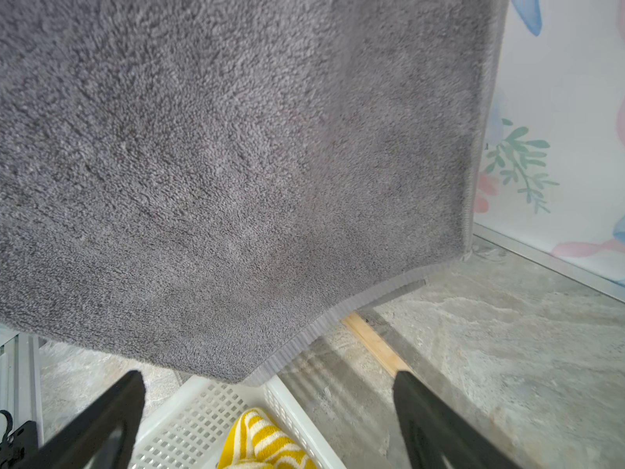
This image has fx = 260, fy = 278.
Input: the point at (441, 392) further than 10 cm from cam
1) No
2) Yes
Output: 2)
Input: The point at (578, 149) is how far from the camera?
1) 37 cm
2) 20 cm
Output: 1)
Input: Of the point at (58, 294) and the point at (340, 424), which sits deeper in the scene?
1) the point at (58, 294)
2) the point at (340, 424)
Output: 2)
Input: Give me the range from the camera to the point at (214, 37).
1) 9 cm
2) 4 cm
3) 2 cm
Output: 1)
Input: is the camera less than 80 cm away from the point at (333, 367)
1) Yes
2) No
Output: 1)
